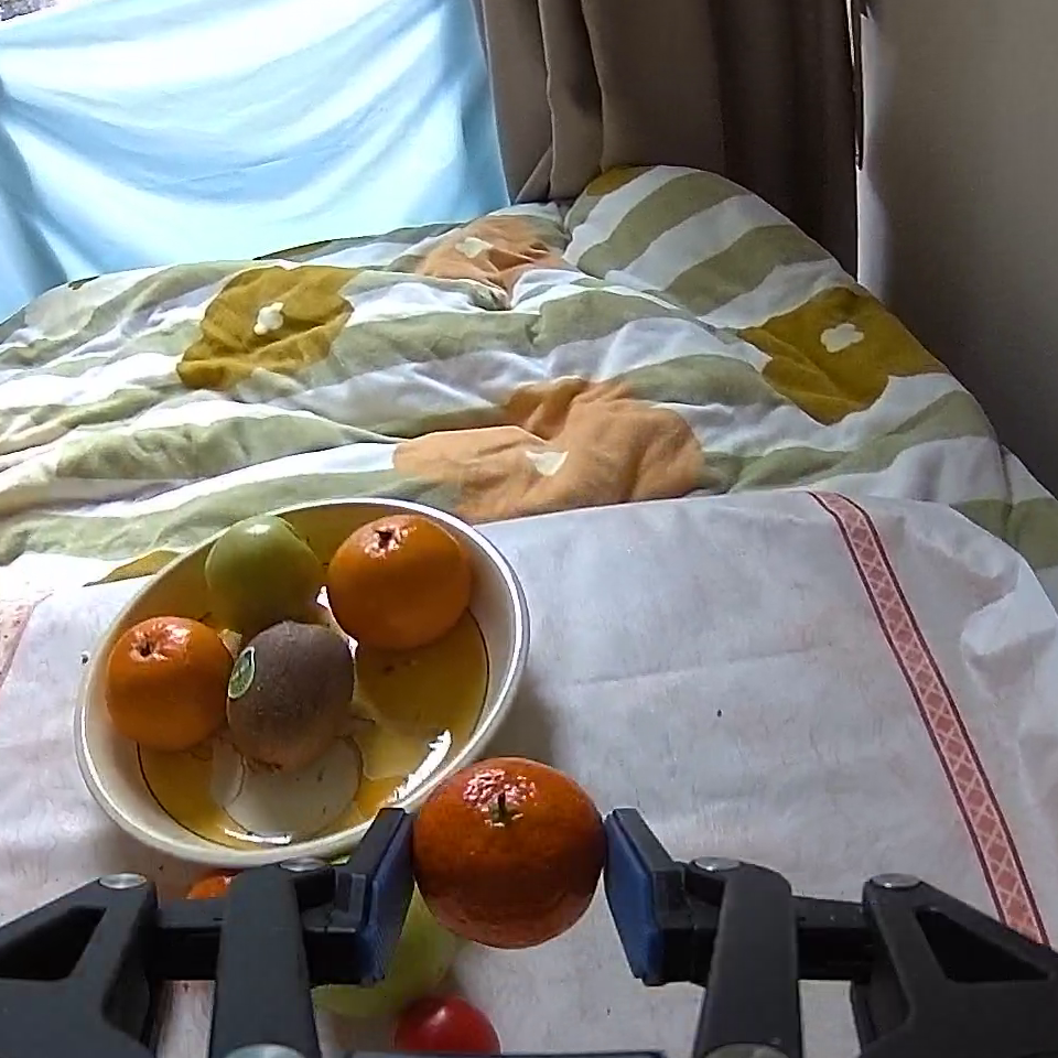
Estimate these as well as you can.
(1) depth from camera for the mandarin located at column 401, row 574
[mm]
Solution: 339
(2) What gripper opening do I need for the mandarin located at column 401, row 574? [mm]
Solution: 62
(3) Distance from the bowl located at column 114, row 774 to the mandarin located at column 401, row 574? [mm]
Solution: 148
